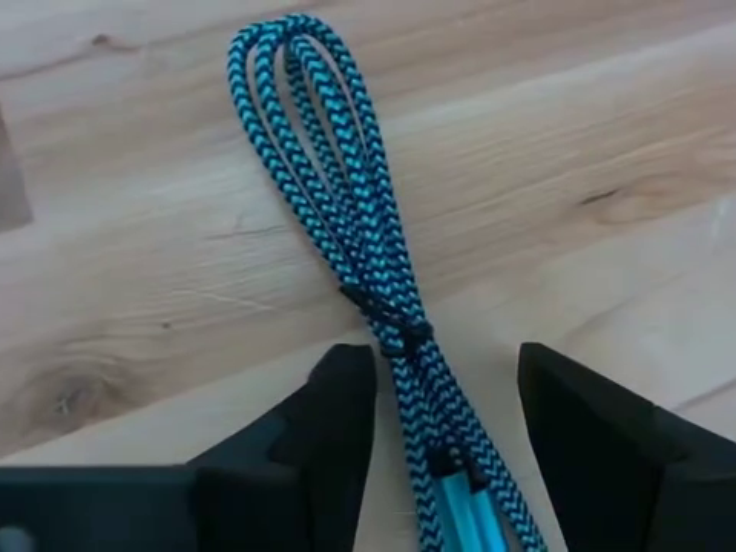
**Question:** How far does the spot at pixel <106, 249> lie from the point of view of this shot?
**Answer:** approximately 9.9 cm

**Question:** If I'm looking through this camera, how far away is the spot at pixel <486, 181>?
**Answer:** approximately 10.7 cm

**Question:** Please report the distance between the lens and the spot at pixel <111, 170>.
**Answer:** approximately 10.1 cm

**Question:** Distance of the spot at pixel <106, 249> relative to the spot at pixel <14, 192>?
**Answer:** approximately 2.0 cm

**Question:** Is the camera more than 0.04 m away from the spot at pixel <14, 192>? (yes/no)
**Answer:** yes

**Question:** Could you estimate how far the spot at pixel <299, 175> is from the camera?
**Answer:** approximately 9.8 cm

